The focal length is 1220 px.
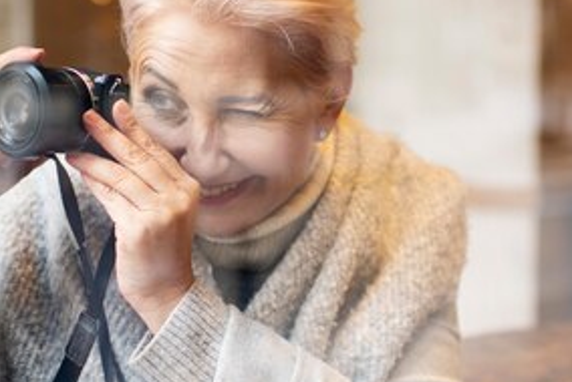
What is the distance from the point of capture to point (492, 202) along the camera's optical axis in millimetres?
5481

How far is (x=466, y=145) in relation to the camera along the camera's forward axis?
210 inches

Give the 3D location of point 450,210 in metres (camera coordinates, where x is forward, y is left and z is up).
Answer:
(1.12, -0.15, -0.02)

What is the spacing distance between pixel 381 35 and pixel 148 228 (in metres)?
3.20

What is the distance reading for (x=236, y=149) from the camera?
3.08 ft

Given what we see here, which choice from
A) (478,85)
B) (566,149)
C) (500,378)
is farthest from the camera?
(566,149)

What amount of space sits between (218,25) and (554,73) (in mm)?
6217

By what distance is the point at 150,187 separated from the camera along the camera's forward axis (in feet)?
2.86

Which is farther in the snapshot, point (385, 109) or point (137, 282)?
point (385, 109)

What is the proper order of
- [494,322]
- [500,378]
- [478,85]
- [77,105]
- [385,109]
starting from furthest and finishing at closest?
[478,85] > [385,109] > [494,322] > [500,378] > [77,105]

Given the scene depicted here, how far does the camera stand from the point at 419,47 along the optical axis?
430cm

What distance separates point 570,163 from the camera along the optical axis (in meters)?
6.70

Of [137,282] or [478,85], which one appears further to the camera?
[478,85]

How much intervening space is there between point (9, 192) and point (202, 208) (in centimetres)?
16

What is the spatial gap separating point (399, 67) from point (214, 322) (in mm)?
3316

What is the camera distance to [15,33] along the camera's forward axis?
1.16 m

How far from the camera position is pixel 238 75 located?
3.01 feet

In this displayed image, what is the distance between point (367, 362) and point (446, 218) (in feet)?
0.59

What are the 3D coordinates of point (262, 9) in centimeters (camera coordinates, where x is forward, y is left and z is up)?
(90, 2, 14)

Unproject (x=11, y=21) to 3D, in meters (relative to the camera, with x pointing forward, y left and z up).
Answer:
(1.21, 0.27, 0.17)

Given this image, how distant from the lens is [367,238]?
3.44 ft

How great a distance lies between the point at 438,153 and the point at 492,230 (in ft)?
1.66

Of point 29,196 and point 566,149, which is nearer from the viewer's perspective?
point 29,196
